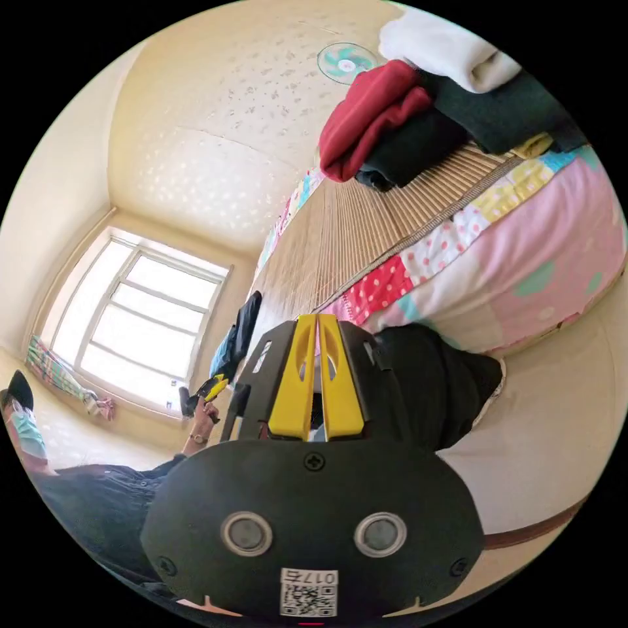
Input: Which of the point at (152, 270) or the point at (289, 260) is the shorter distance from the camera?
Output: The point at (289, 260).
Input: Check whether the distance from the camera to the point at (377, 193) exceeds 0.58 feet.
Output: Yes.
Input: From the camera, how far is the point at (234, 249) in feet? No need to be exact.
Output: 7 feet.
Input: depth from camera for the point at (208, 306)
[feet] No need to be exact.
Output: 6 feet.
Input: Which of these is closer to the viewer: the point at (232, 244) or the point at (188, 374)?
Output: The point at (188, 374).
Input: how far between the point at (289, 260) and the point at (152, 270)
[feet] No need to be exact.
Output: 7 feet.
